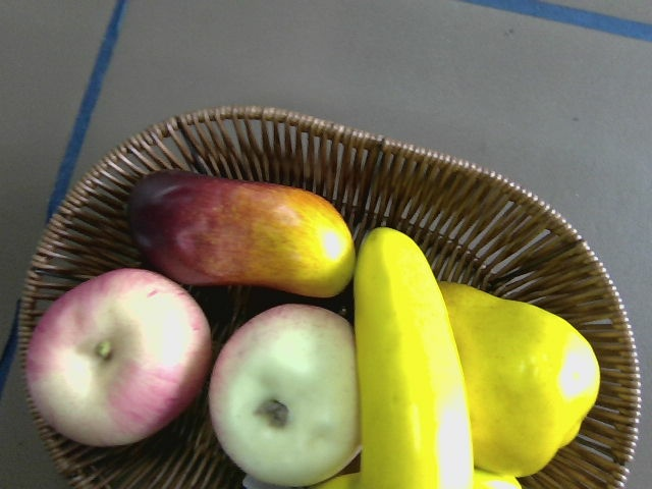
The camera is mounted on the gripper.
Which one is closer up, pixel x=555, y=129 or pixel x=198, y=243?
pixel x=198, y=243
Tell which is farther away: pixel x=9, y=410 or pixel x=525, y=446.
pixel x=9, y=410
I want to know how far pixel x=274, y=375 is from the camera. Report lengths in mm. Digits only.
200
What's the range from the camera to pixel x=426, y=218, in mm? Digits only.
263
